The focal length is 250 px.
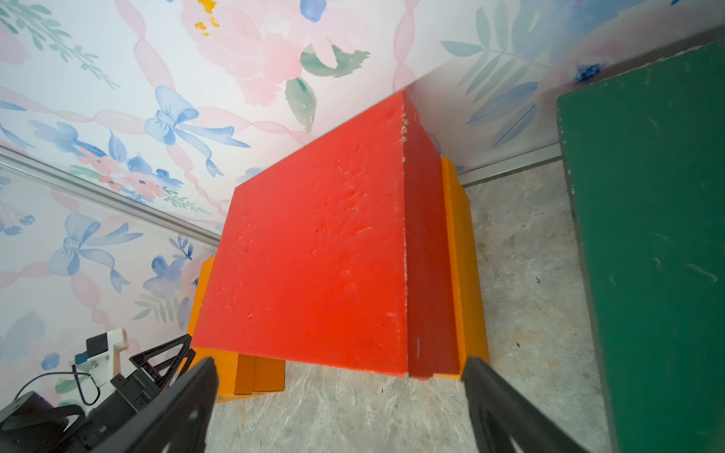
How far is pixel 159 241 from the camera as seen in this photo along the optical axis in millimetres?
759

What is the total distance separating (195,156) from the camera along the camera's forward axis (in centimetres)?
51.4

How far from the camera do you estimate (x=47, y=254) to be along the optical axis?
58.0 centimetres

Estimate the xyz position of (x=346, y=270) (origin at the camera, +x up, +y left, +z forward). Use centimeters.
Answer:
(-3.7, 0.0, 22.9)

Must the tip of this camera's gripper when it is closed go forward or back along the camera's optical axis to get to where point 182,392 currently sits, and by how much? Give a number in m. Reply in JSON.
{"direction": "back", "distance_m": 0.020}

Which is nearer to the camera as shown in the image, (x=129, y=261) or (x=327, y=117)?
(x=327, y=117)

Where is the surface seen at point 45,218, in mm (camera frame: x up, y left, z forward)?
(19, 698, 587)

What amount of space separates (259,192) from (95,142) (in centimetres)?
39.8

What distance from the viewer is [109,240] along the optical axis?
0.671 metres

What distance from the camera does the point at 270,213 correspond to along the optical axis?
0.350 metres

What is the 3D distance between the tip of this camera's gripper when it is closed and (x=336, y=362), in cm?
11.5

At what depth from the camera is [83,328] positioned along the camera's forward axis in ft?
1.975

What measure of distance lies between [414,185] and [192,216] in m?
0.727

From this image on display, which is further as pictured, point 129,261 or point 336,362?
point 129,261

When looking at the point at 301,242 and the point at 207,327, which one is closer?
the point at 301,242

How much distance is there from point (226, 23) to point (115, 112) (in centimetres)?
29.4

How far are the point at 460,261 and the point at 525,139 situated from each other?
0.236 meters

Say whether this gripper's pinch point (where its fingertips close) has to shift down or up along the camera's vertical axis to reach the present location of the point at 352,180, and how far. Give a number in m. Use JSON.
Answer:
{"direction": "up", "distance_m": 0.096}

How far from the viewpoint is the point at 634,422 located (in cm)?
17.0

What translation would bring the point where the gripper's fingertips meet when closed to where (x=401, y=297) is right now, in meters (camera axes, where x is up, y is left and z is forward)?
(0.003, -0.040, 0.089)

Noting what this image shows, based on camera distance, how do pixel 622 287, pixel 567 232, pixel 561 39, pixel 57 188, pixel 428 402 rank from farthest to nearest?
pixel 57 188 → pixel 428 402 → pixel 567 232 → pixel 561 39 → pixel 622 287

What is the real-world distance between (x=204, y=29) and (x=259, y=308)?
31.7cm

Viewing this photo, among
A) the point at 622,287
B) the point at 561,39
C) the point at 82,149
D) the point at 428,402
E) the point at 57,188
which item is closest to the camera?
the point at 622,287

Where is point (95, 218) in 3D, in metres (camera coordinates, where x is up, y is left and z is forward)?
(0.020, 0.650, 0.659)

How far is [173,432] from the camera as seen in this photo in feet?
0.233

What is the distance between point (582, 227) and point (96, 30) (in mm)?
583

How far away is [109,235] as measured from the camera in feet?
2.206
